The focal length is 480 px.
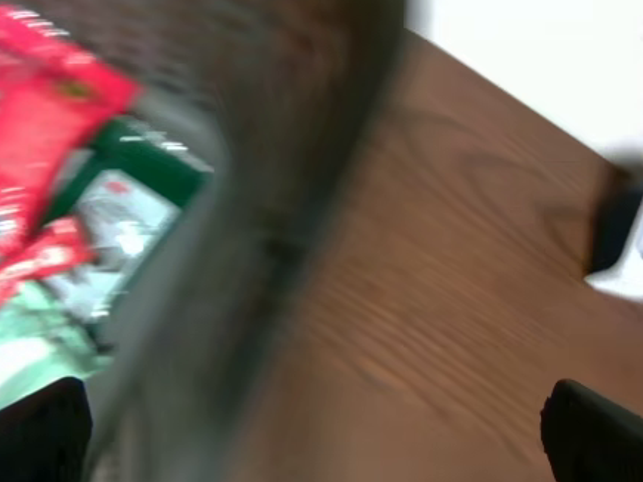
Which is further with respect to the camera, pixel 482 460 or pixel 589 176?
pixel 589 176

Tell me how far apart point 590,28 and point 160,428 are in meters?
0.472

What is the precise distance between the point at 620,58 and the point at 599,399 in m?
0.426

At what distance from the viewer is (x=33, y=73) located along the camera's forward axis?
13.61 inches

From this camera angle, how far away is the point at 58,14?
0.345m

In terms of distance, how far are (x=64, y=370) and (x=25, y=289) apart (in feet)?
0.210

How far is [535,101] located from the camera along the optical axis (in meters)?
0.498

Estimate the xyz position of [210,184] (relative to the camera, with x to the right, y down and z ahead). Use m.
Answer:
(-0.093, -0.048, 0.399)

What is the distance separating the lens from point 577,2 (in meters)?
0.375

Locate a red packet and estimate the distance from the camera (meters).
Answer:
(0, 114), 0.331 meters

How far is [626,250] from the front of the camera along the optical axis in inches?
18.91

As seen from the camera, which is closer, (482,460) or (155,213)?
(155,213)

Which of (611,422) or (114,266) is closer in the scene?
(611,422)

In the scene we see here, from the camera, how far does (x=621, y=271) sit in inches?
18.77

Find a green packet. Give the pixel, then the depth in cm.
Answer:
(124,204), 37.5 cm

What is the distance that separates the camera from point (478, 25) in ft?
1.435

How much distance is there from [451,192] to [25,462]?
47.1 cm

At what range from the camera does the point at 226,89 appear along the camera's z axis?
13.87 inches

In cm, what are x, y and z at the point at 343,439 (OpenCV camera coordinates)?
(2.0, 18.2, 44.1)
